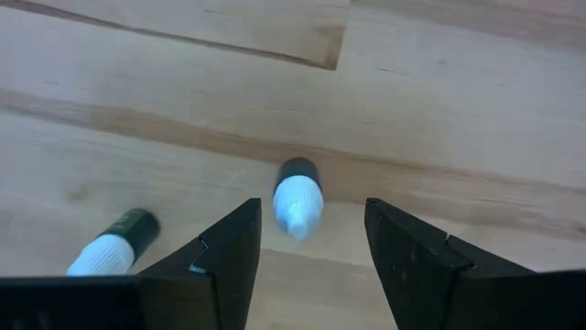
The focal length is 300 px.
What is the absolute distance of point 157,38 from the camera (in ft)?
0.40

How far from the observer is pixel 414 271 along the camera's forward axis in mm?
76

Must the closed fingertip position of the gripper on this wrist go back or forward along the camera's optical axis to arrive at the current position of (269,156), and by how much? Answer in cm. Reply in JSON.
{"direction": "forward", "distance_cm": 2.5}

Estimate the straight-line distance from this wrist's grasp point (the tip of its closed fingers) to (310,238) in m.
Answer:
0.04

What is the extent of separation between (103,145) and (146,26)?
0.186 ft

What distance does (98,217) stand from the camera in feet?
0.48

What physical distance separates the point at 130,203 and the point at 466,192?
15.8 centimetres

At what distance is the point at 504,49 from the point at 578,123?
0.155 ft

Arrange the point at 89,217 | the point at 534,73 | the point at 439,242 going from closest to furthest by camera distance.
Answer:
the point at 439,242 → the point at 534,73 → the point at 89,217

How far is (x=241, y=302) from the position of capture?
76 millimetres

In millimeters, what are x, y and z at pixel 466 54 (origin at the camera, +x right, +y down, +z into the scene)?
(70, -44, 119)

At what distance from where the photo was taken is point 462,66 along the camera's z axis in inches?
4.75

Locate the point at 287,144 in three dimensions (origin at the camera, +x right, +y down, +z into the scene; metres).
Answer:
(-0.002, -0.008, 0.132)

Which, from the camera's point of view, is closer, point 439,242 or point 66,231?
point 439,242

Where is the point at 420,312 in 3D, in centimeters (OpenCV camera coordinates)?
(3.2, 3.7, 7.4)

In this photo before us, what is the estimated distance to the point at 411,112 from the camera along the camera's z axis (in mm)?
127

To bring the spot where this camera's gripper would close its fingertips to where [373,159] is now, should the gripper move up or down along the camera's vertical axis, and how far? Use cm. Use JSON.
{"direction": "up", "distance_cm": 2.0}

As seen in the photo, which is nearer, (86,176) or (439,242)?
(439,242)

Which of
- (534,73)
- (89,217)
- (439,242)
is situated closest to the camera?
(439,242)

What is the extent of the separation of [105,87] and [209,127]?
4.7cm

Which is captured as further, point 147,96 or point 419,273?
point 147,96

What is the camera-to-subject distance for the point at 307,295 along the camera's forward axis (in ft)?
0.51

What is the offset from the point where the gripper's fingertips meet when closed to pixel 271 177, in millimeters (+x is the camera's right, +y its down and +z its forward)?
(-20, -12, 28)

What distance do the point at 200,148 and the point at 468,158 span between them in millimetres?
119

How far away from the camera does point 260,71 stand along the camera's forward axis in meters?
0.12

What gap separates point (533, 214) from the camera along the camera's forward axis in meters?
0.14

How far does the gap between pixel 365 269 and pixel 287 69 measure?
10.3cm
